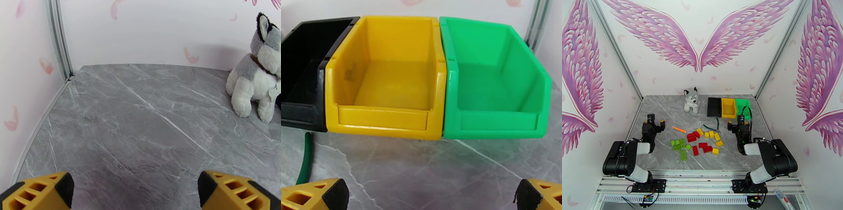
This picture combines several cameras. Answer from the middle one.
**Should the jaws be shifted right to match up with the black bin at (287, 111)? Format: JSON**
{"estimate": false}

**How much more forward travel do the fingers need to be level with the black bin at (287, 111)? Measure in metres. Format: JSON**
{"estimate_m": 0.098}

